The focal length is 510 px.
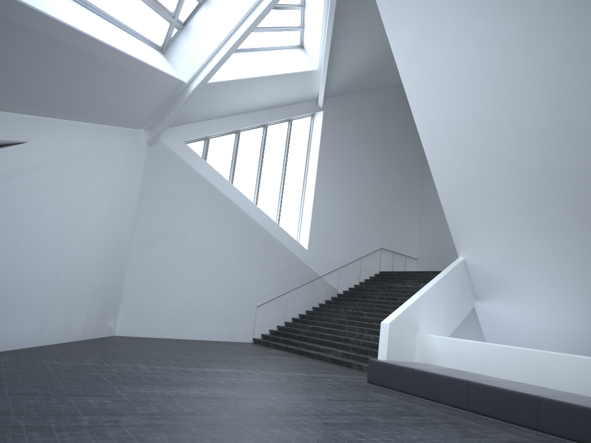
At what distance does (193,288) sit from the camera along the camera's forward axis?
16.3 m

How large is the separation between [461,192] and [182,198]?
27.8 feet

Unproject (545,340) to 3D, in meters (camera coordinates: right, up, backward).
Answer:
(8.27, -3.94, -16.91)

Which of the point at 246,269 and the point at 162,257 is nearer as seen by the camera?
the point at 162,257

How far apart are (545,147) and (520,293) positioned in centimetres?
640

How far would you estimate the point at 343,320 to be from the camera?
1739 centimetres

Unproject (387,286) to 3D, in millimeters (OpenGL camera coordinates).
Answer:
(3713, -2642, -20644)

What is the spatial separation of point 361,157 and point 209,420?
61.6ft

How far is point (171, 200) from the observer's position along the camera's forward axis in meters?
15.8

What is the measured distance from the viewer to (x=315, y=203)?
20753 mm

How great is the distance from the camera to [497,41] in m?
10.4

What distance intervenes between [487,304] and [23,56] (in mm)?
16250

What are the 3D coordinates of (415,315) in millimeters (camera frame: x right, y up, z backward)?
(3251, -2549, -13826)

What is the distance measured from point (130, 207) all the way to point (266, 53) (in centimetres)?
687

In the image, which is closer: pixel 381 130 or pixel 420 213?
pixel 381 130

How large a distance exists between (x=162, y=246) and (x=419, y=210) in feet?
51.3

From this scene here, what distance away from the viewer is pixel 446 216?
16.4 metres

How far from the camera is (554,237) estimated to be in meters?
13.1

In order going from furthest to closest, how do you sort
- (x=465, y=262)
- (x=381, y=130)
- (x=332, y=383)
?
(x=381, y=130)
(x=465, y=262)
(x=332, y=383)

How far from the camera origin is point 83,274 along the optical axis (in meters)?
11.8

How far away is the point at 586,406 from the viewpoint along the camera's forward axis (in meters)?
6.26

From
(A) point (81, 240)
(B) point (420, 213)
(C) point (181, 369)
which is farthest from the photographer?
(B) point (420, 213)
